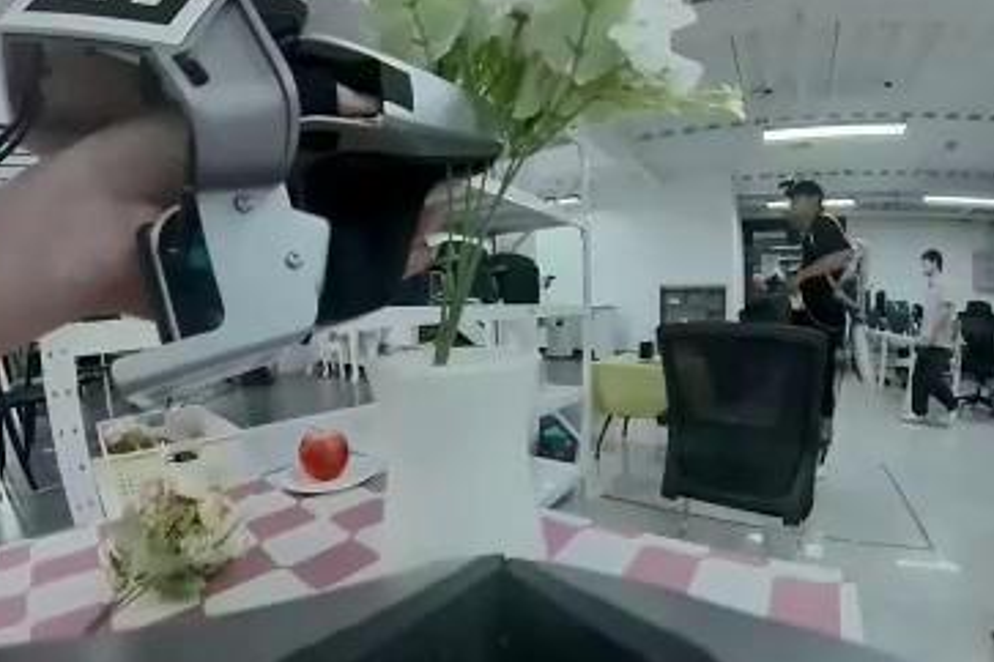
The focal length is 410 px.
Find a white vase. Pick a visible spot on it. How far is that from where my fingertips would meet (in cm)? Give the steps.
Where the fingertips would meet: pixel (487, 554), depth ≈ 10.7 cm
White vase: pixel (458, 425), depth ≈ 15.8 cm
Forward = object depth - fingertip depth = 15.8 - 10.7 = 5.1 cm
Right of the fingertips ≈ -1.4 cm
Down from the fingertips ≈ -2.8 cm
Distance = √(forward² + right² + down²) = √(5.1² + (-1.4)² + (-2.8)²) = 6.0 cm
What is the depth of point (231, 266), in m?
0.098
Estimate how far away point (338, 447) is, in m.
0.608
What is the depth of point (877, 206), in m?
4.412
